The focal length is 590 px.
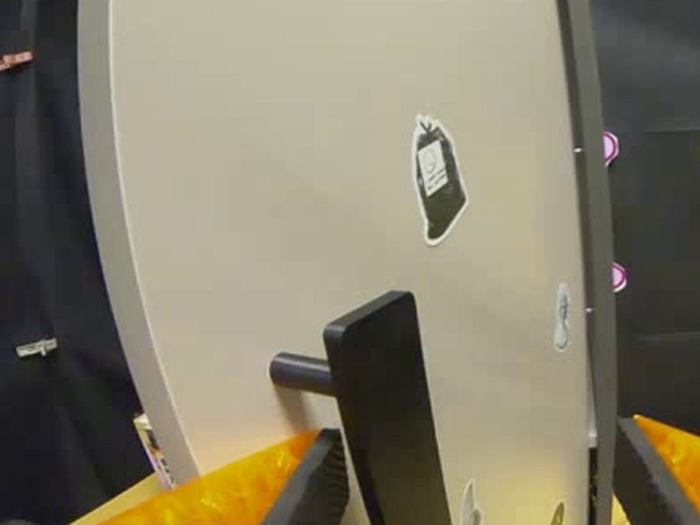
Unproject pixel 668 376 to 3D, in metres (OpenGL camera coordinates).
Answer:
(0.541, -0.248, -0.915)

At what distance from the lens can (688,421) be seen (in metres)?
0.925

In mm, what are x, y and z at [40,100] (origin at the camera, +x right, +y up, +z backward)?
(-681, 358, -1102)

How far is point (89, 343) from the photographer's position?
1.188 m

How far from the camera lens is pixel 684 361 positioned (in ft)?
2.944

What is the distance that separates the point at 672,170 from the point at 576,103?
551 millimetres

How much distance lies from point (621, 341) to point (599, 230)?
62.3 centimetres

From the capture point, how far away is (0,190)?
1109 millimetres

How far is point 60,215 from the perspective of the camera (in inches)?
44.94

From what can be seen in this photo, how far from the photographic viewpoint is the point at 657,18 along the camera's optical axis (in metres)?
0.750

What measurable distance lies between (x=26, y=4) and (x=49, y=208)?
0.529 m

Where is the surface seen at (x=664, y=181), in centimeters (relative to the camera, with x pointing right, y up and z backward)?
(49.1, 13.8, -82.5)

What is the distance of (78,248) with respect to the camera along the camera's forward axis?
1147 millimetres

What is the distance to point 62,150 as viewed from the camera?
111.0 cm

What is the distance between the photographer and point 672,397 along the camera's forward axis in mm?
923
